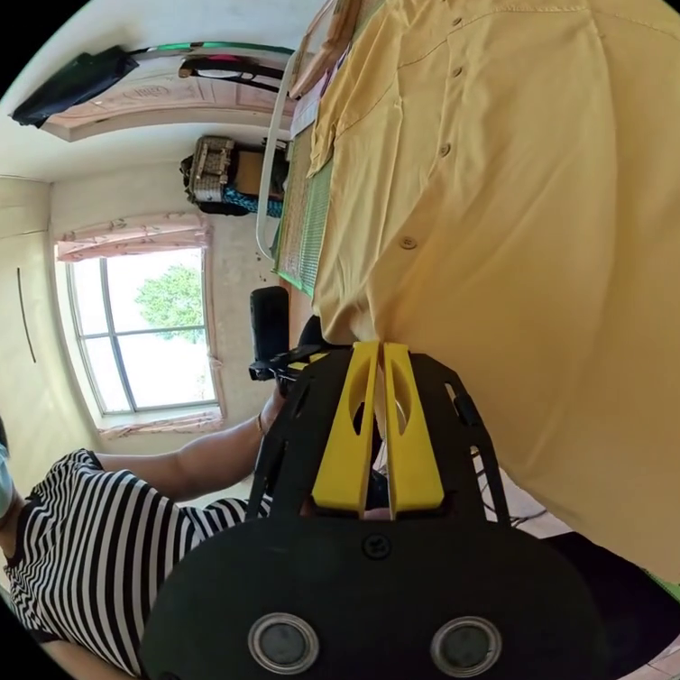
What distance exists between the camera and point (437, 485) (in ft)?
0.188

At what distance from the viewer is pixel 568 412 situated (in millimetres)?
100

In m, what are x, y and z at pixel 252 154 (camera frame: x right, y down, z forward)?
(-0.729, -1.423, 1.626)

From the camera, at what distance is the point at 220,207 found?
6.537 feet

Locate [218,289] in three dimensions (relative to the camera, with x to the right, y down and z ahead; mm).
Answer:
(-1325, -552, 2587)

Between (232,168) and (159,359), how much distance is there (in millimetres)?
2330

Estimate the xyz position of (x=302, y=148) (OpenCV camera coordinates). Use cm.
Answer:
(-12.1, -52.3, 58.5)

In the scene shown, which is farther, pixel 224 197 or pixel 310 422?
pixel 224 197

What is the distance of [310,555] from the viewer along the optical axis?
42mm

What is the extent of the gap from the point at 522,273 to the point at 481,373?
0.248ft

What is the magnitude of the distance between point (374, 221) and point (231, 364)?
9.974 ft

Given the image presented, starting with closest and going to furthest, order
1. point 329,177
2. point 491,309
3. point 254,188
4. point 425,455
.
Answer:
point 425,455 → point 491,309 → point 329,177 → point 254,188

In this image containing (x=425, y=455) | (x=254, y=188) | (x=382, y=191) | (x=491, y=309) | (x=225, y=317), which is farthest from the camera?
(x=225, y=317)

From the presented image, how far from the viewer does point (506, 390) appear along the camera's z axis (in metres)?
0.141

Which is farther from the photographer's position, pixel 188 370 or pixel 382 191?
pixel 188 370

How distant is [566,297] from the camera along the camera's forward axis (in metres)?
0.102

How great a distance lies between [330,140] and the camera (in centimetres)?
37.7

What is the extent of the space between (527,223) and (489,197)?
1.55 inches

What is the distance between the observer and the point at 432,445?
0.068 metres

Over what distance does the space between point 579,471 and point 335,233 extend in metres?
0.411

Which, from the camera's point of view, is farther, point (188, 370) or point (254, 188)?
point (188, 370)

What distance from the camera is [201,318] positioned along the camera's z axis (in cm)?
273.7

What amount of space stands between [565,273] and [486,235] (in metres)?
0.067
